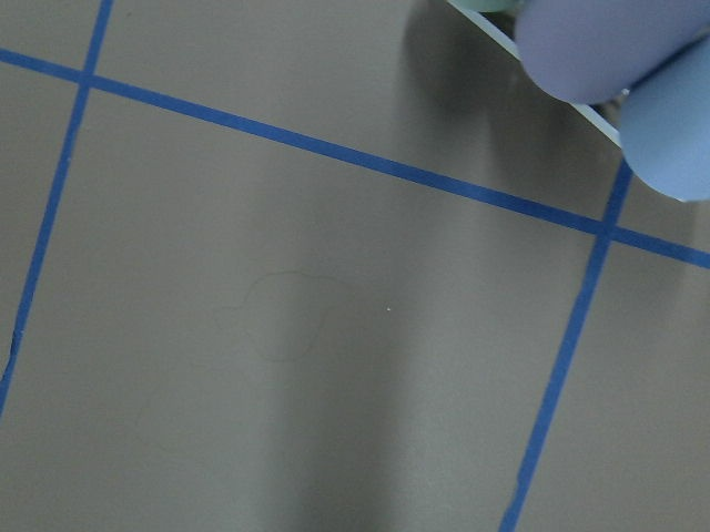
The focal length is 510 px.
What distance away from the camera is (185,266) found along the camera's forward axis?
1.283 ft

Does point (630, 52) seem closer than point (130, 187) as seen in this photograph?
Yes

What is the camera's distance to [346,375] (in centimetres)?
37.6

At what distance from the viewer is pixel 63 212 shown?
404mm

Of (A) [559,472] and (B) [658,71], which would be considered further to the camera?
(A) [559,472]

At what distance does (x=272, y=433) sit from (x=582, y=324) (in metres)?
0.238

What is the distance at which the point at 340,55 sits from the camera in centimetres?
37.1

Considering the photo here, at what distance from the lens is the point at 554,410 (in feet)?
1.170

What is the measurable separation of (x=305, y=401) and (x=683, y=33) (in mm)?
315

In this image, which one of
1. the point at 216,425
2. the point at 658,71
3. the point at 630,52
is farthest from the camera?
the point at 216,425

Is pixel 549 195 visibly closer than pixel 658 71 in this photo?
No

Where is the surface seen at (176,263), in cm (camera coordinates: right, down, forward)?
(-13.6, -0.1, 39.2)

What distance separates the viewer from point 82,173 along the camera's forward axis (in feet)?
1.314

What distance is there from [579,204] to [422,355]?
151 millimetres

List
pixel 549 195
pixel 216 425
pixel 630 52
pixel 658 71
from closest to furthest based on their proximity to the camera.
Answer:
pixel 630 52
pixel 658 71
pixel 549 195
pixel 216 425

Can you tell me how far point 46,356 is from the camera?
40.9cm

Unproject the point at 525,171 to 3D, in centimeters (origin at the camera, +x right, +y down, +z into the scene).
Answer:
(11.8, -6.5, 35.5)

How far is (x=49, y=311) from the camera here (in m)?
0.407

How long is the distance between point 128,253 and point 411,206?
221mm

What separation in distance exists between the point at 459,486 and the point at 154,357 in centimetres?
24.8

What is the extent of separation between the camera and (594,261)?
350 millimetres

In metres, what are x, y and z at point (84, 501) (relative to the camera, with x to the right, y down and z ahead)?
(-0.216, 0.190, 0.408)

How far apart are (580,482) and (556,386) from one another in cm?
6.9
